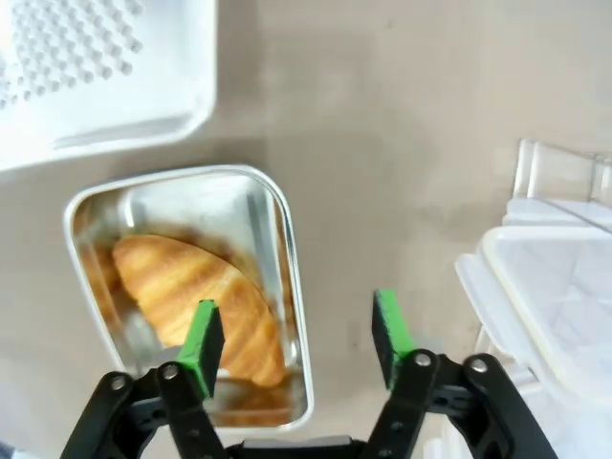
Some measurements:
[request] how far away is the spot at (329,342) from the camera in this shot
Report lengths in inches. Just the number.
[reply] 10
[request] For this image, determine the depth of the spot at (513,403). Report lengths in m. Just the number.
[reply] 0.08
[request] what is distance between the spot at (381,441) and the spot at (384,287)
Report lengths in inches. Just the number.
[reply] 7
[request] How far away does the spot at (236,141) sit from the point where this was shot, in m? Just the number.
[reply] 0.20
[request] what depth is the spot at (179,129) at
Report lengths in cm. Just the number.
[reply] 20
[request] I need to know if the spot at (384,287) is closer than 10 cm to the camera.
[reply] nope
